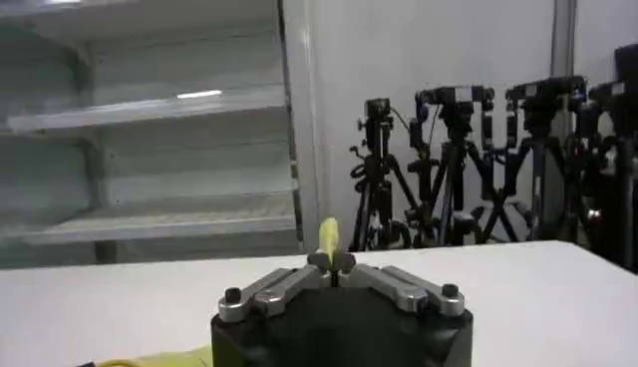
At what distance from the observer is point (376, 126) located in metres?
1.00

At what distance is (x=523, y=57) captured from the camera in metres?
1.45

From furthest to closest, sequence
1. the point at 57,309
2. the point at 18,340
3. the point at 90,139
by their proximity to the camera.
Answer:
the point at 90,139, the point at 57,309, the point at 18,340

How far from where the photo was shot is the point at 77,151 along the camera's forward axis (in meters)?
1.33

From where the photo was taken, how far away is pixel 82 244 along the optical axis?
1.33 metres

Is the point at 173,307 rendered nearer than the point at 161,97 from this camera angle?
Yes

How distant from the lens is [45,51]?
121.3cm

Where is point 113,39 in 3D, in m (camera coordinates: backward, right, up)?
(-1.322, -0.850, 0.608)

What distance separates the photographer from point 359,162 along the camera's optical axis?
1.53 meters

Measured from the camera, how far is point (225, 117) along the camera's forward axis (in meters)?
1.35

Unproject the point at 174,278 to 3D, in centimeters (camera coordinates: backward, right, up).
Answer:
(-48.2, -21.7, -13.0)

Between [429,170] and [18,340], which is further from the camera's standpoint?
[429,170]

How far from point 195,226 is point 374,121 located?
63.4 centimetres

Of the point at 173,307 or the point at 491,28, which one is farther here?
the point at 491,28

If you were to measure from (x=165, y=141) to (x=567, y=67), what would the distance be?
175.2 cm

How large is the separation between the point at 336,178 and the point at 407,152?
341 mm

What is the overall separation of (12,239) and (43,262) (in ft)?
0.44

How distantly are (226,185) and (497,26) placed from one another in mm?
1366

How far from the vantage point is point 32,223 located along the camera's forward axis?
3.668 ft

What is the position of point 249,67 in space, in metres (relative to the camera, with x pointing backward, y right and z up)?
(-1.346, -0.300, 0.500)

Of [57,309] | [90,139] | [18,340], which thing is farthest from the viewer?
[90,139]

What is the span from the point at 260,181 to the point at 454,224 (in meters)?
0.77

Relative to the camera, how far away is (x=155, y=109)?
96.4 centimetres
